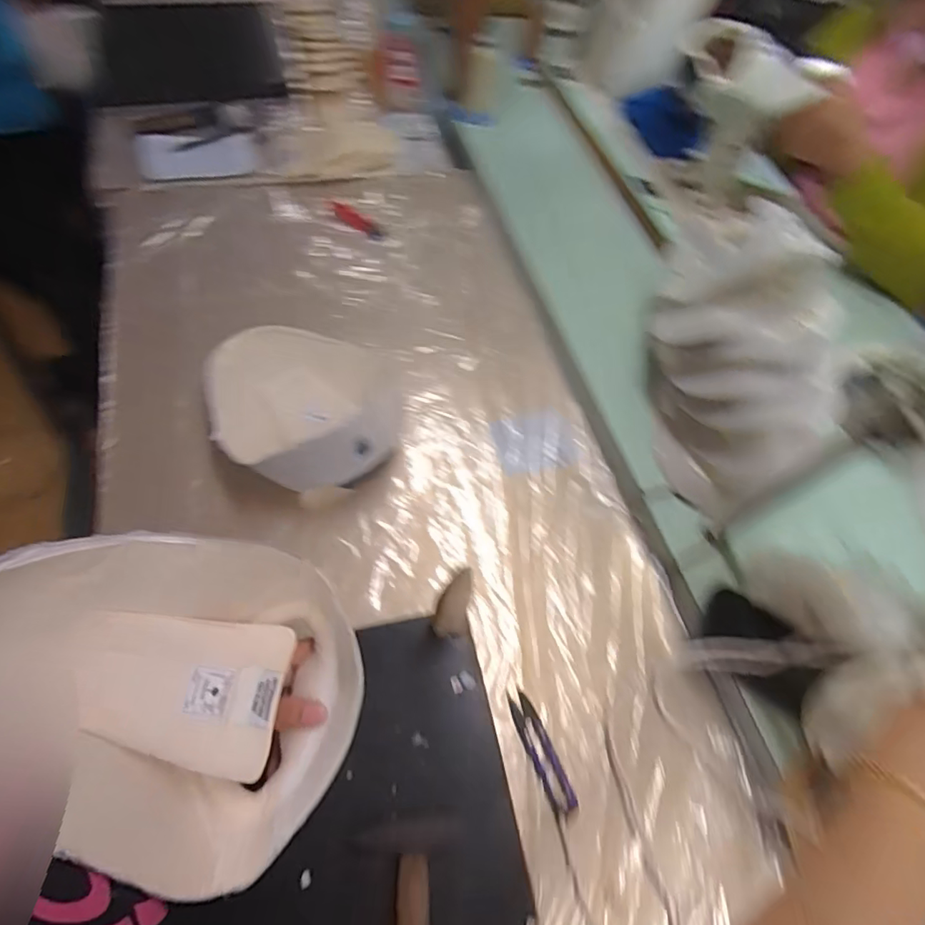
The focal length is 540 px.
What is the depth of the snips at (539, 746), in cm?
46.2
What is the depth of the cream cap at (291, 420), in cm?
57.7
